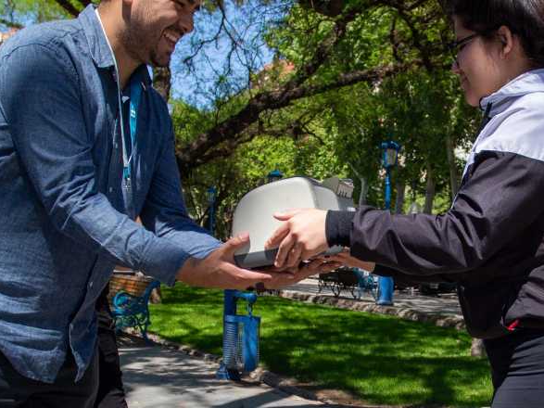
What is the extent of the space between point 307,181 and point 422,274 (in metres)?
0.38

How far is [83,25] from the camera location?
7.03ft

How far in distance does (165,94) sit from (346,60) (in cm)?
435

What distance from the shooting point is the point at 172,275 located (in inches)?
77.4

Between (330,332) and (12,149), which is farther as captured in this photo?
(330,332)

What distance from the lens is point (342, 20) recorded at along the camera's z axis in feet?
41.0

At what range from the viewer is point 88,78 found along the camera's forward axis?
2.05 m

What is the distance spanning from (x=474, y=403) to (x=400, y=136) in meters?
28.4

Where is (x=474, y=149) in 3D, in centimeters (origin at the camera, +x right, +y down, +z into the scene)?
(50, -13, 200)

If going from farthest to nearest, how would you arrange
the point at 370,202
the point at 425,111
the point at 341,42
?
the point at 370,202, the point at 425,111, the point at 341,42

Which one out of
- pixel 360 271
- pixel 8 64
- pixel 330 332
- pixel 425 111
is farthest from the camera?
pixel 425 111

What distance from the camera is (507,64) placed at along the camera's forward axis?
84.0 inches

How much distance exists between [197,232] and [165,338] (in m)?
9.61

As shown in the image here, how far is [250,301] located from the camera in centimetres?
860

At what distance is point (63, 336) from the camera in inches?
80.4

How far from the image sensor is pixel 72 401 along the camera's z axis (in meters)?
2.21

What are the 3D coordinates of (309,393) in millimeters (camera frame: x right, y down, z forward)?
(344, 1757, 7521)

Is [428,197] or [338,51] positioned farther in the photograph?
[428,197]

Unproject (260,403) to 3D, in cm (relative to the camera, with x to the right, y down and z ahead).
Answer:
(-10, 175, 712)

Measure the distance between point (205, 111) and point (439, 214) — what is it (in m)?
16.7

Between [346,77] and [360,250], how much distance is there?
13057 millimetres

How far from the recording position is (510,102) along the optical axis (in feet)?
6.65

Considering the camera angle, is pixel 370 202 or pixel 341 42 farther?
pixel 370 202
